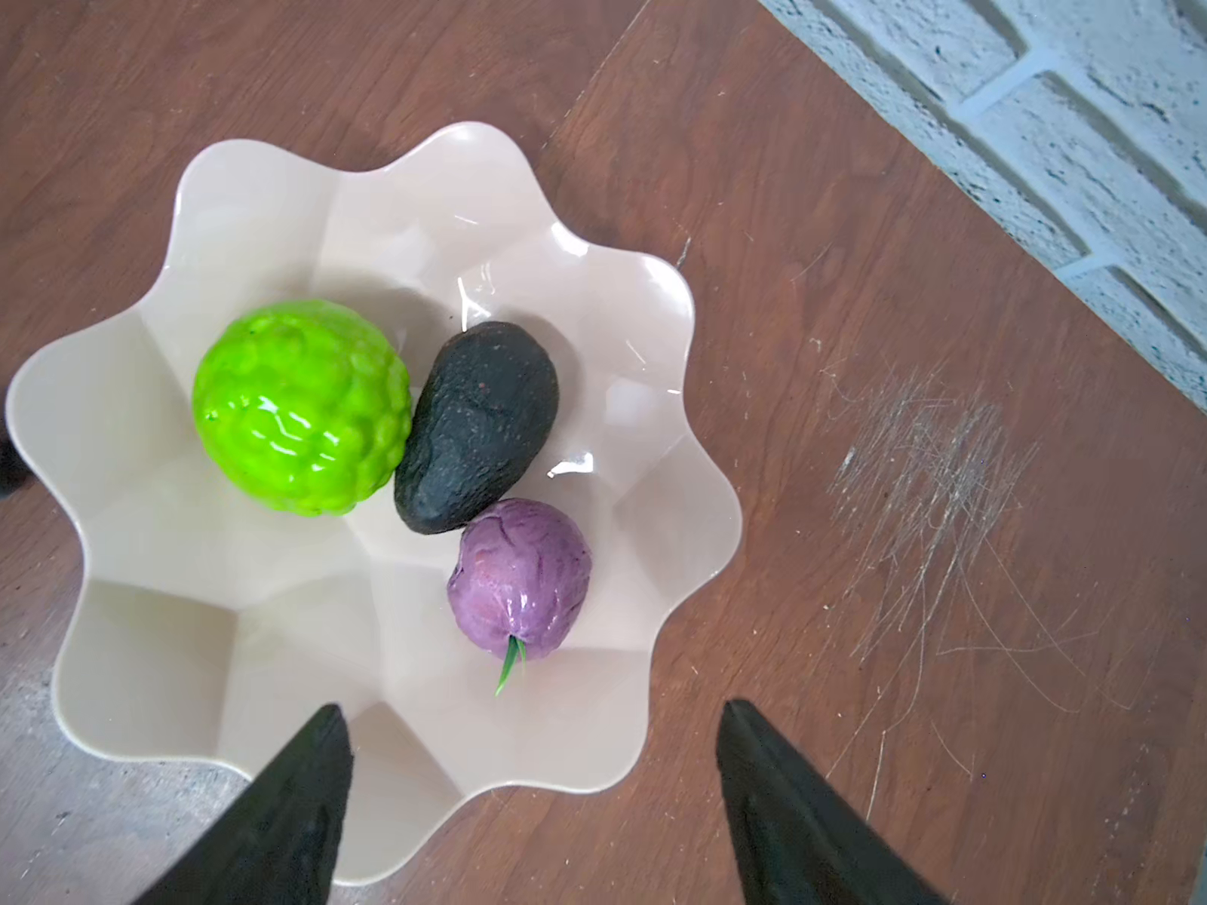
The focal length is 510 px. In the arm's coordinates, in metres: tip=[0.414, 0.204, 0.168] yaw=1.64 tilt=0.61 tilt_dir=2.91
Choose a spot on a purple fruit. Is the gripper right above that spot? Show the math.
Purple fruit: at (520, 576)
Where the gripper would land: (476, 617)
Error right in the image ≈ 0.015 m
Error up in the image ≈ 0.015 m
Image right, in the arm's axes = (cos(yaw), sin(yaw)) = (cos(1.64), sin(1.64)) = (-0.069, 0.998)
Image up, in the arm's axes = (-sin(yaw), cos(yaw)) = (-0.998, -0.069)
Move = error right · image right + error up · image up = 0.015 · (-0.069, 0.998) + 0.015 · (-0.998, -0.069) = (-0.016, 0.014) m
New position = tip + move = (0.414, 0.204) + (-0.016, 0.014) = (0.398, 0.218) m
Distance to move = √((-0.016)² + 0.014²) = 0.021 m
Lined up (within 0.02 m)? 0.021 ≥ 0.02, so no
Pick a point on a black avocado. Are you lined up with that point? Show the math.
Black avocado: at (485, 412)
Where the gripper would land: (476, 617)
Error right in the image ≈ 0.003 m
Error up in the image ≈ 0.072 m
Image right, in the arm's axes = (cos(yaw), sin(yaw)) = (cos(1.64), sin(1.64)) = (-0.069, 0.998)
Image up, in the arm's axes = (-sin(yaw), cos(yaw)) = (-0.998, -0.069)
Move = error right · image right + error up · image up = 0.003 · (-0.069, 0.998) + 0.072 · (-0.998, -0.069) = (-0.072, -0.002) m
New position = tip + move = (0.414, 0.204) + (-0.072, -0.002) = (0.342, 0.202) m
Distance to move = √((-0.072)² + (-0.002)²) = 0.072 m
Lined up (within 0.02 m)? 0.072 ≥ 0.02, so no
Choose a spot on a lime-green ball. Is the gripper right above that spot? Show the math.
Lime-green ball: at (299, 394)
Where the gripper would land: (476, 617)
Error right in the image ≈ -0.060 m
Error up in the image ≈ 0.072 m
Image right, in the arm's axes = (cos(yaw), sin(yaw)) = (cos(1.64), sin(1.64)) = (-0.069, 0.998)
Image up, in the arm's axes = (-sin(yaw), cos(yaw)) = (-0.998, -0.069)
Move = error right · image right + error up · image up = -0.060 · (-0.069, 0.998) + 0.072 · (-0.998, -0.069) = (-0.068, -0.065) m
New position = tip + move = (0.414, 0.204) + (-0.068, -0.065) = (0.346, 0.139) m
Distance to move = √((-0.068)² + (-0.065)²) = 0.094 m
Lined up (within 0.02 m)? 0.094 ≥ 0.02, so no
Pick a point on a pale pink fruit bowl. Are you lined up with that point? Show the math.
Pale pink fruit bowl: at (249, 614)
Where the gripper would land: (476, 617)
Error right in the image ≈ -0.086 m
Error up in the image ≈ -0.002 m
Image right, in the arm's axes = (cos(yaw), sin(yaw)) = (cos(1.64), sin(1.64)) = (-0.069, 0.998)
Image up, in the arm's axes = (-sin(yaw), cos(yaw)) = (-0.998, -0.069)
Move = error right · image right + error up · image up = -0.086 · (-0.069, 0.998) + (-0.002) · (-0.998, -0.069) = (0.008, -0.086) m
New position = tip + move = (0.414, 0.204) + (0.008, -0.086) = (0.422, 0.118) m
Distance to move = √(0.008² + (-0.086)²) = 0.086 m
Lined up (within 0.02 m)? 0.086 ≥ 0.02, so no
